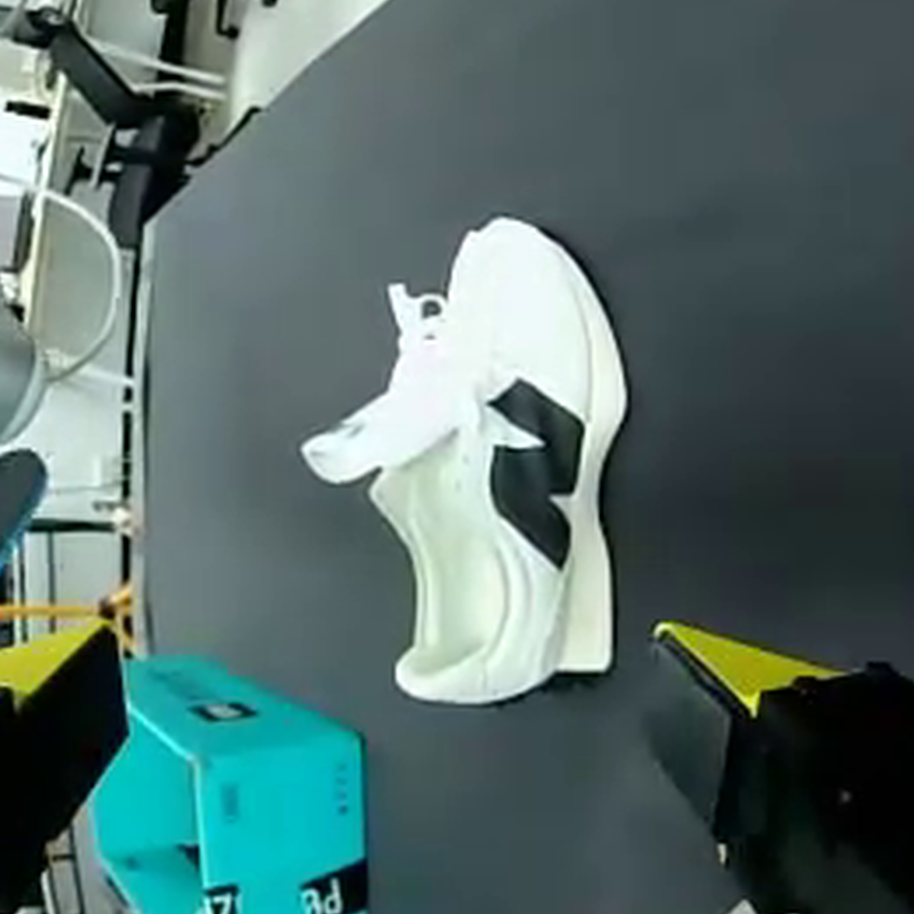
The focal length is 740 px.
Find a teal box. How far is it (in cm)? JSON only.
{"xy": [229, 810], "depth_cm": 49.9}
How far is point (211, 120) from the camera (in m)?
3.24
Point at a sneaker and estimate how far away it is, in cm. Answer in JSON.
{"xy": [492, 425], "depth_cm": 39.5}
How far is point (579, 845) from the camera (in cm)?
39.0
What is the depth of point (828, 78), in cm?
32.3
